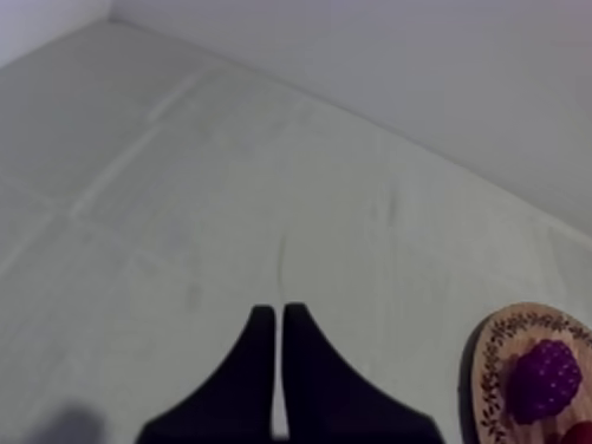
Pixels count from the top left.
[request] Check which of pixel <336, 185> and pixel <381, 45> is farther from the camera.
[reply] Pixel <381, 45>
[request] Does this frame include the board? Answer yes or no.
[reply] Yes
